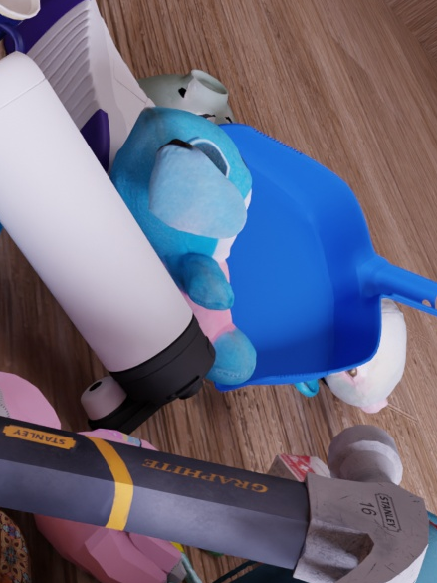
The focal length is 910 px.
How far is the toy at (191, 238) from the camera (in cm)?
65.6
